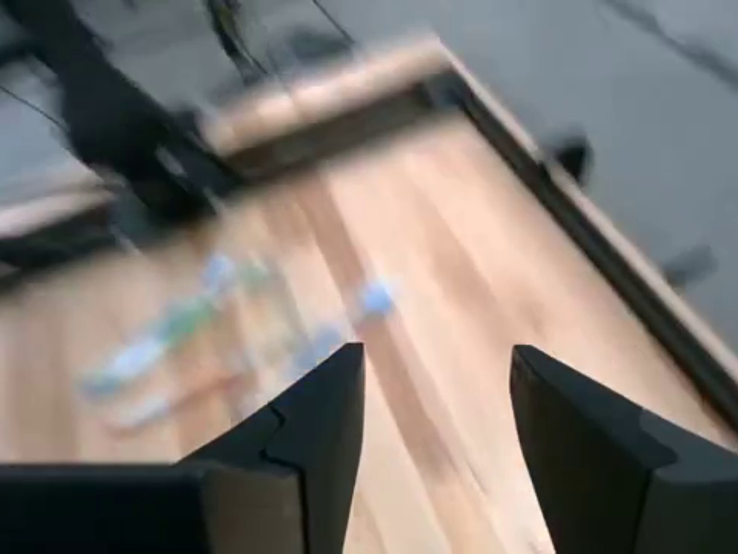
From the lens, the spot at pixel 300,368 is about 45.0 cm away.
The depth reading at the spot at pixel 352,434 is 9.1 cm.
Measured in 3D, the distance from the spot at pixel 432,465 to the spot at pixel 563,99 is 185.7 cm.
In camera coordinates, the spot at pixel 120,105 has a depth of 45.6 cm.
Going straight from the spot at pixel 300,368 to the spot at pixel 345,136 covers 29.3 cm.
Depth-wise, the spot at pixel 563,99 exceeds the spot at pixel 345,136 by 129.0 cm.
